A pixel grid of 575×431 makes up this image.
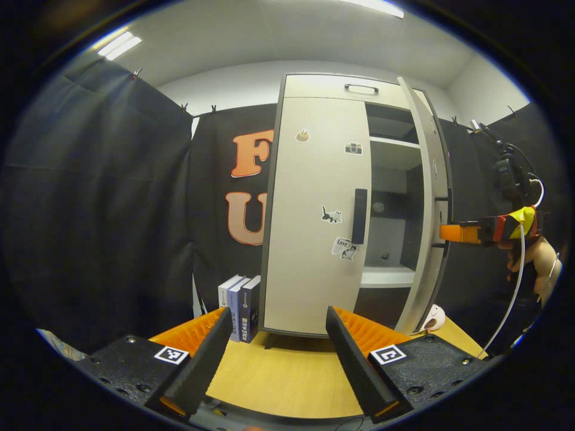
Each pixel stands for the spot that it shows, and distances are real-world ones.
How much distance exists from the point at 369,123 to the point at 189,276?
130.9cm

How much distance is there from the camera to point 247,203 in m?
1.026

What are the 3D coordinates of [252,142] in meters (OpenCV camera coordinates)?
(-0.200, -0.483, 1.022)

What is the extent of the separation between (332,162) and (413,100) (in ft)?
1.434

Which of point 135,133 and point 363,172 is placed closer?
point 363,172

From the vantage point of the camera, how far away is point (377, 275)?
56.3 cm

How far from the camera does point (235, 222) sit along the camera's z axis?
3.410 feet

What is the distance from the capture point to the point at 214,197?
1.050m

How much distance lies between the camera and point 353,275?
468 mm

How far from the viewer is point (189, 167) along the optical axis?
3.465ft

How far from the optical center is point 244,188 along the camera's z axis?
102.8cm

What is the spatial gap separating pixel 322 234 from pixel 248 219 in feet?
2.054

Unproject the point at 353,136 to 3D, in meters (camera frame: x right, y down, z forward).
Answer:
(0.184, -0.251, 0.472)

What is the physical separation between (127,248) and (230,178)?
0.697 metres

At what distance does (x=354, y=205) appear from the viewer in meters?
0.436

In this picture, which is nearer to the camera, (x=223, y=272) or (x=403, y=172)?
(x=403, y=172)

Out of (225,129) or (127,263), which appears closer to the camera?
(127,263)
